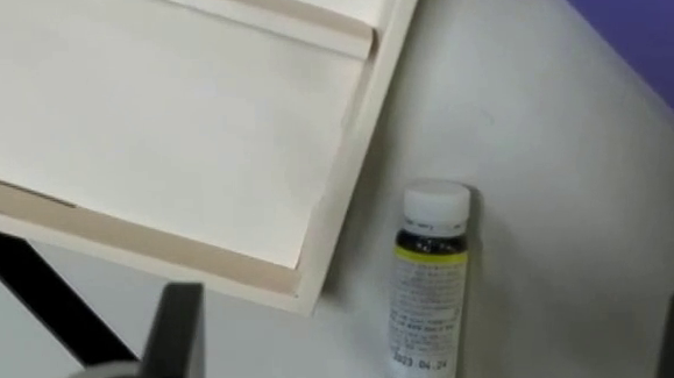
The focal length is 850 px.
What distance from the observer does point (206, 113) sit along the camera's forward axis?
0.28 metres

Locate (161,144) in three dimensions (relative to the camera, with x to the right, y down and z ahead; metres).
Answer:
(-0.060, -0.015, 0.288)

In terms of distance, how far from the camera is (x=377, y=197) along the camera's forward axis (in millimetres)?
295

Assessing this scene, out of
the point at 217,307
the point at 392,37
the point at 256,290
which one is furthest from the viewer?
the point at 217,307

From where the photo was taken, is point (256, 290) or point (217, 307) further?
point (217, 307)

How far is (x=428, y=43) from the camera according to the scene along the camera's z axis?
28.1 centimetres

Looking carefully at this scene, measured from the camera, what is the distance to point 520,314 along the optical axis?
1.004 ft

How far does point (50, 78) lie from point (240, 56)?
6.5 centimetres

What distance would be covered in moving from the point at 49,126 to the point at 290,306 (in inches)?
4.04

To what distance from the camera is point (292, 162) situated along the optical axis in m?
0.29

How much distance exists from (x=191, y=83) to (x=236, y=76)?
0.01 meters

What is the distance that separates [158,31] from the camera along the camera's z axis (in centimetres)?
27.8

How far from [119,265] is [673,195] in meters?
0.19

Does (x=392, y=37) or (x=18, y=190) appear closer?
(x=392, y=37)

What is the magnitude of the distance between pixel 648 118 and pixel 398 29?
92mm

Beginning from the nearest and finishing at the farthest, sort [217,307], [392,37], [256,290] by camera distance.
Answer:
[392,37], [256,290], [217,307]

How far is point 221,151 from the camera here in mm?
288

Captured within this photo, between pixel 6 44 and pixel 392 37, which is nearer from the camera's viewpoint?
pixel 392 37

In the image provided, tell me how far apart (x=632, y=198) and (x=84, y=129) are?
18.7cm

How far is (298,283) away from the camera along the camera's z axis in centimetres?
28.3

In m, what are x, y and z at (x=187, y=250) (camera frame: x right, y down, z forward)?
(-0.051, 0.021, 0.289)

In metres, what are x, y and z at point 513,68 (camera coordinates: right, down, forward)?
(0.057, -0.039, 0.283)

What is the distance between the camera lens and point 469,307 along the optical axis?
12.05 inches
